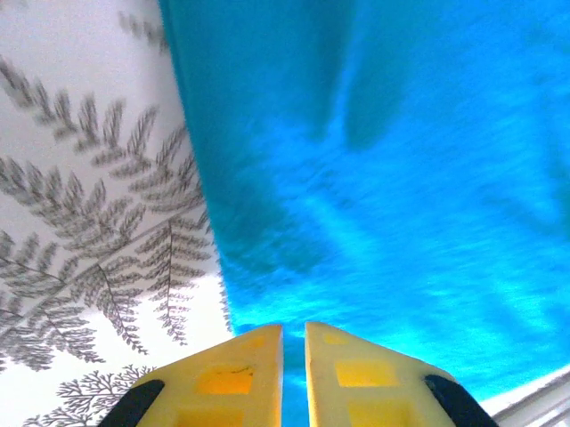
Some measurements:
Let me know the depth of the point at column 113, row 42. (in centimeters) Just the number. 8.2
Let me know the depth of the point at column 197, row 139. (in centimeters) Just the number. 9.3
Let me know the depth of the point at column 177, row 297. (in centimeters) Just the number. 11.0
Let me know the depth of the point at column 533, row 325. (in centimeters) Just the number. 16.0
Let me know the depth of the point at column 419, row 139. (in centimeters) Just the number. 10.9
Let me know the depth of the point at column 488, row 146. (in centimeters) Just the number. 11.7
